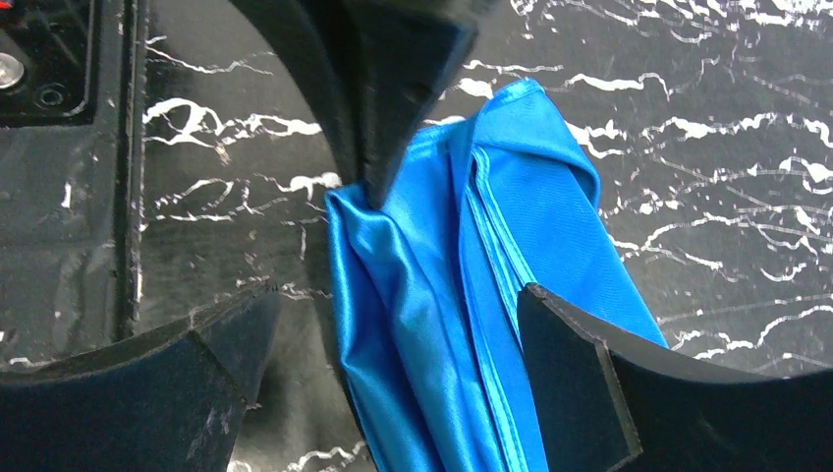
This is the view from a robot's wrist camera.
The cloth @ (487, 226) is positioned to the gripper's right.
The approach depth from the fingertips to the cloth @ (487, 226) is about 0.06 m.
